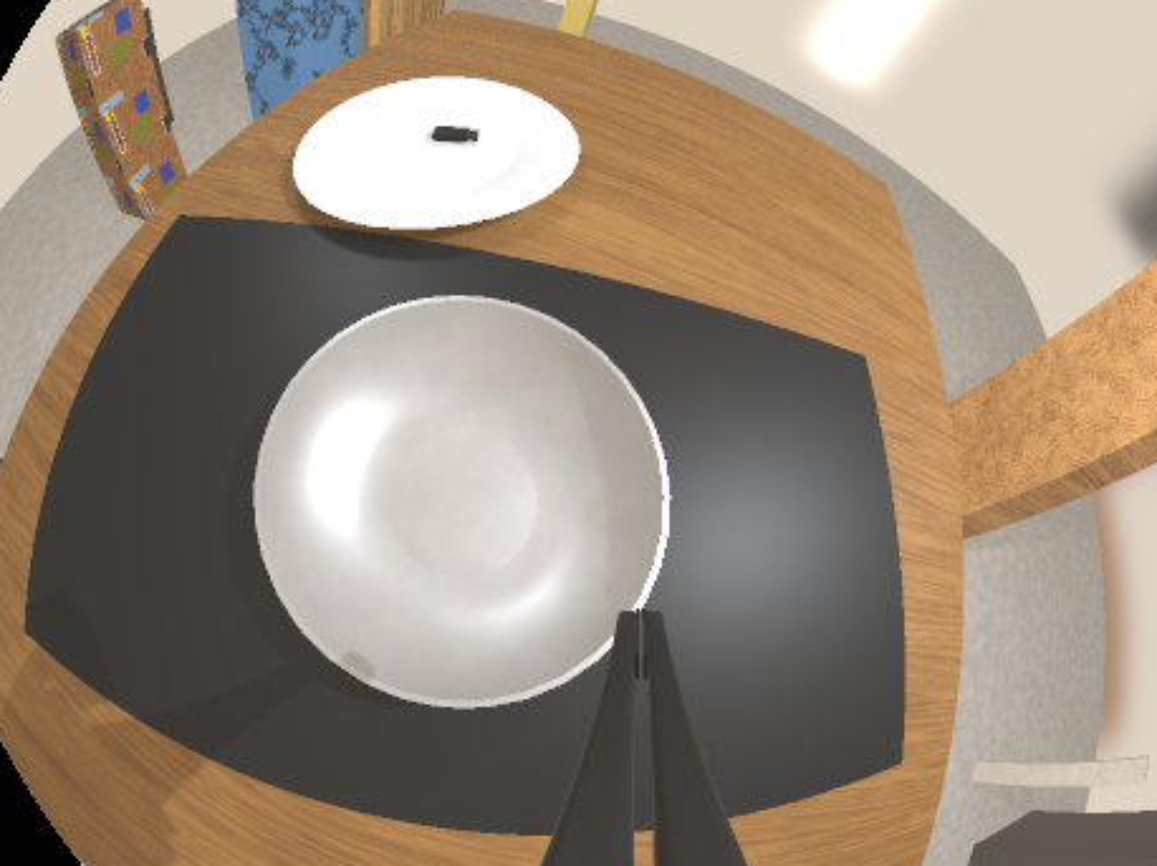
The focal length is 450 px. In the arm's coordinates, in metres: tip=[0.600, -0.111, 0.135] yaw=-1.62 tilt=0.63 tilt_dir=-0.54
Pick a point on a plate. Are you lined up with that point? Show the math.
Plate: pixel (423, 175)
Spot straight below the gripper: (559, 616)
Gap right in the image ≈ -0.132 m
Gap up in the image ≈ 0.294 m
Image right, in the arm's axes = (cos(yaw), sin(yaw)) = (cos(-1.62), sin(-1.62)) = (-0.049, -0.999)
Image up, in the arm's axes = (-sin(yaw), cos(yaw)) = (0.999, -0.049)
Move = gap right × image right + gap up × image up = -0.132 × (-0.049, -0.999) + 0.294 × (0.999, -0.049) = (0.300, 0.117) m
Target = tip + move = (0.600, -0.111) + (0.300, 0.117) = (0.900, 0.006) m
Length of the move = √(0.300² + 0.117²) = 0.322 m
Lined up (within 0.02 m)? 0.322 ≥ 0.02, so no
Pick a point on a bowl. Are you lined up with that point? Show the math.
Bowl: pixel (461, 501)
Spot straight below the gripper: (559, 616)
Gap right in the image ≈ -0.050 m
Gap up in the image ≈ 0.053 m
Image right, in the arm's axes = (cos(yaw), sin(yaw)) = (cos(-1.62), sin(-1.62)) = (-0.049, -0.999)
Image up, in the arm's axes = (-sin(yaw), cos(yaw)) = (0.999, -0.049)
Move = gap right × image right + gap up × image up = -0.050 × (-0.049, -0.999) + 0.053 × (0.999, -0.049) = (0.055, 0.047) m
Target = tip + move = (0.600, -0.111) + (0.055, 0.047) = (0.655, -0.064) m
Length of the move = √(0.055² + 0.047²) = 0.072 m
Lined up (within 0.02 m)? 0.072 ≥ 0.02, so no
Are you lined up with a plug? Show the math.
Plug: pixel (455, 135)
Spot straight below the gripper: (559, 616)
Gap right in the image ≈ -0.119 m
Gap up in the image ≈ 0.347 m
Image right, in the arm's axes = (cos(yaw), sin(yaw)) = (cos(-1.62), sin(-1.62)) = (-0.049, -0.999)
Image up, in the arm's axes = (-sin(yaw), cos(yaw)) = (0.999, -0.049)
Move = gap right × image right + gap up × image up = -0.119 × (-0.049, -0.999) + 0.347 × (0.999, -0.049) = (0.352, 0.102) m
Target = tip + move = (0.600, -0.111) + (0.352, 0.102) = (0.952, -0.009) m
Length of the move = √(0.352² + 0.102²) = 0.366 m
Lined up (within 0.02 m)? 0.366 ≥ 0.02, so no
